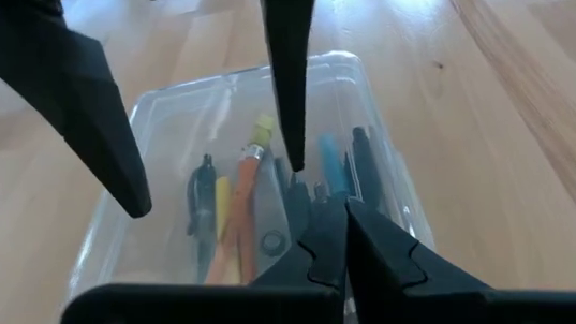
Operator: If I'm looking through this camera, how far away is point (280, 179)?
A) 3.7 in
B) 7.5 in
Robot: B
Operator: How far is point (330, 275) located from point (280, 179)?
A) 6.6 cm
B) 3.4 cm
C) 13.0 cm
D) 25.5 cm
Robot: C
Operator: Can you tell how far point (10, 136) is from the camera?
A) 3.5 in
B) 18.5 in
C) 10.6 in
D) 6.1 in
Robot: C
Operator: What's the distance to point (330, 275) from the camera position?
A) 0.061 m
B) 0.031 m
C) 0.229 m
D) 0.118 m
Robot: A
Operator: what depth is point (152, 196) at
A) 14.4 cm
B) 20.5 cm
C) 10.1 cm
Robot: B
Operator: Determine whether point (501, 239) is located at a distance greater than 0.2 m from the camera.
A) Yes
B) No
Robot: B
